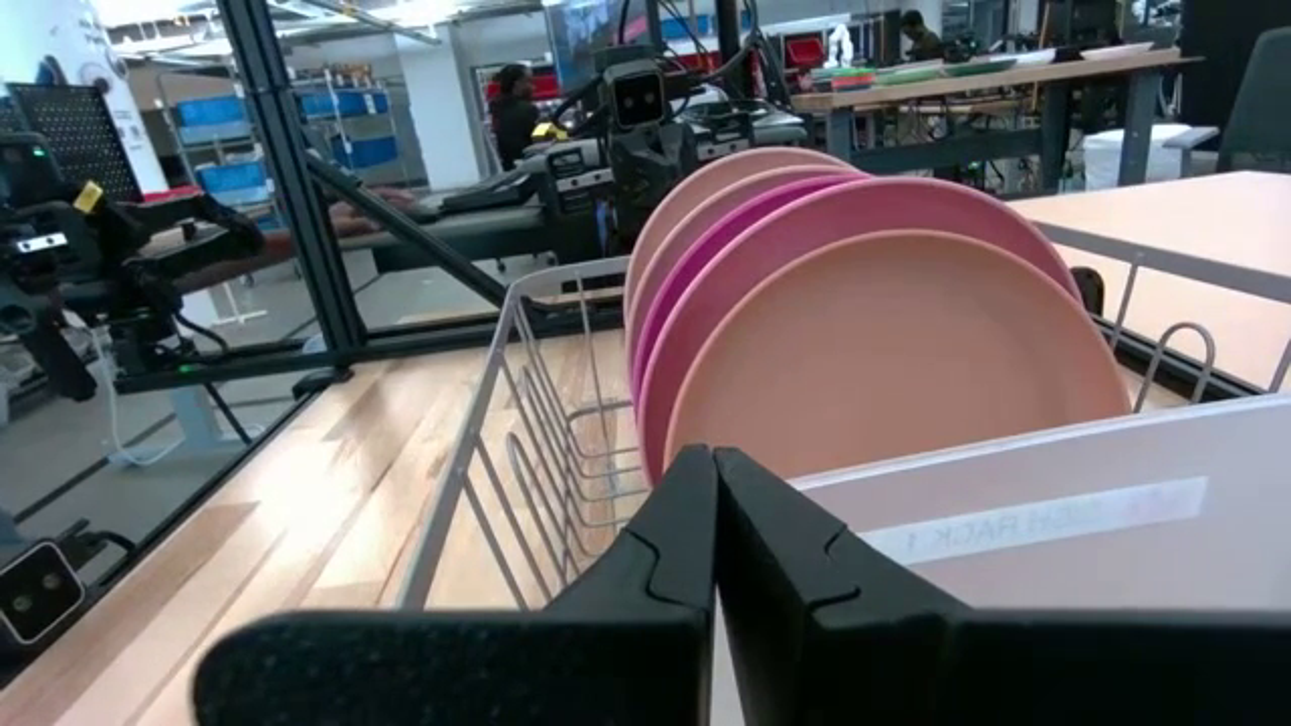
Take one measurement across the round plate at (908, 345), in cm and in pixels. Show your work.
Actual span ≈ 16.2 cm
Edges: (685, 383), (1081, 308)
Span in pixels = √((1081 - 685)² + (383 - 308)²) = 403 px
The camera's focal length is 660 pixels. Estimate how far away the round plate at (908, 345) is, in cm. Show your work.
Distance from the camera = focal length · actual span / span in pixels = 660 · 16.2 / 403 = 26.5 cm
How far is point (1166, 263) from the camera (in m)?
0.316
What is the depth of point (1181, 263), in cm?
30.8
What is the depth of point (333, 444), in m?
0.574
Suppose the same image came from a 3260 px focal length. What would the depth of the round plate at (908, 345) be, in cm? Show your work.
Distance from the camera = focal length · actual span / span in pixels = 3260 · 16.2 / 403 = 131.0 cm
